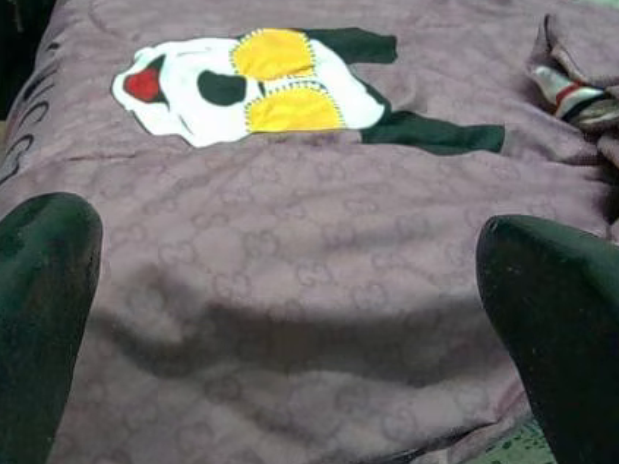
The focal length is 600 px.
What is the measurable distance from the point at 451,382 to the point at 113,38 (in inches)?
14.00

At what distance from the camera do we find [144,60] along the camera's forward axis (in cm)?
42.5

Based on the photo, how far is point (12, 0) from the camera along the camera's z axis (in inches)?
38.57

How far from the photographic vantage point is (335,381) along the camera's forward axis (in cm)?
27.2

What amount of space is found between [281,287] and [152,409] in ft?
0.245

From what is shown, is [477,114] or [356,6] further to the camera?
[356,6]

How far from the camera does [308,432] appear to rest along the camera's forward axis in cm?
27.2

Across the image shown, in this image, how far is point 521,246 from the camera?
0.092m

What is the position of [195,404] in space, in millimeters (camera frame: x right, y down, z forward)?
(-50, 74, 259)

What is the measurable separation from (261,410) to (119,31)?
340 mm

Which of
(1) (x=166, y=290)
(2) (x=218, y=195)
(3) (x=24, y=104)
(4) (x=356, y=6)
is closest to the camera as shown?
(1) (x=166, y=290)

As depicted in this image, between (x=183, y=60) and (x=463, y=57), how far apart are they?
0.254m

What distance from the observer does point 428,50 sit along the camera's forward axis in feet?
1.764

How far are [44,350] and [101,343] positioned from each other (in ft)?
0.572

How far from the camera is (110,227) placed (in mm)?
259

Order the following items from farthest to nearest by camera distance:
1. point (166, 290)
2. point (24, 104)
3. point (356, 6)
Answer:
point (356, 6), point (24, 104), point (166, 290)

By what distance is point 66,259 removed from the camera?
81 millimetres

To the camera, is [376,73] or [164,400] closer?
[164,400]

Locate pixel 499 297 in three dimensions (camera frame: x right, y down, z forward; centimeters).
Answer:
(3.0, 1.0, 10.0)

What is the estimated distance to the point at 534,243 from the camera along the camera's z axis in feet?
0.292

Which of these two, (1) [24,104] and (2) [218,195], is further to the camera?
(1) [24,104]

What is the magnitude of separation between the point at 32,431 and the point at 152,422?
0.635 feet

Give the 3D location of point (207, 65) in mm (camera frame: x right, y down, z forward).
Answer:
(-78, -127, 441)
